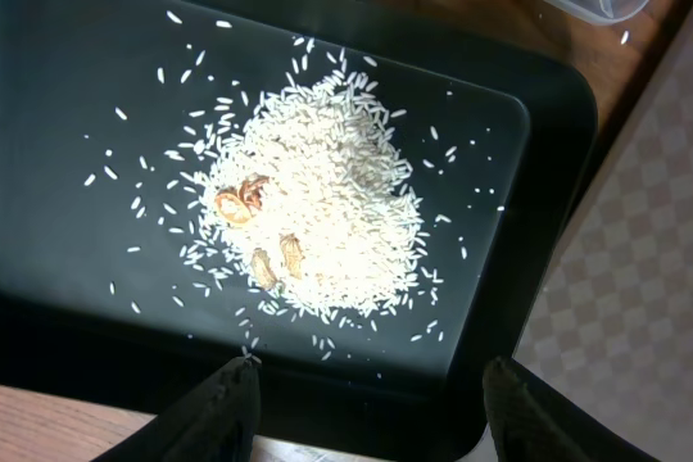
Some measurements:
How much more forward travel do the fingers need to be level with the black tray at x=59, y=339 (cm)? Approximately 9.0 cm
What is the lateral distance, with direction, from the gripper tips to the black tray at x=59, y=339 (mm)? Left by 154 mm
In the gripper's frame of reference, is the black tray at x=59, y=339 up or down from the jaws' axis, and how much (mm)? Down by 67 mm
